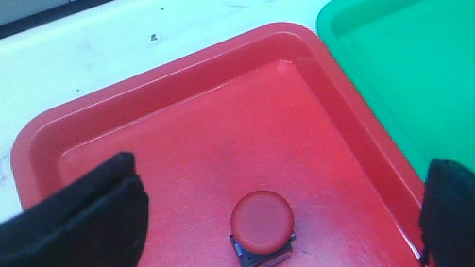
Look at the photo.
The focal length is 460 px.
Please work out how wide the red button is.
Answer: About 3.7 cm.
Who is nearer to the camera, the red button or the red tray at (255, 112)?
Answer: Should be the red button.
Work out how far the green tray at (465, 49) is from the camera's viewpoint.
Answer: Roughly 44.5 cm from the viewpoint.
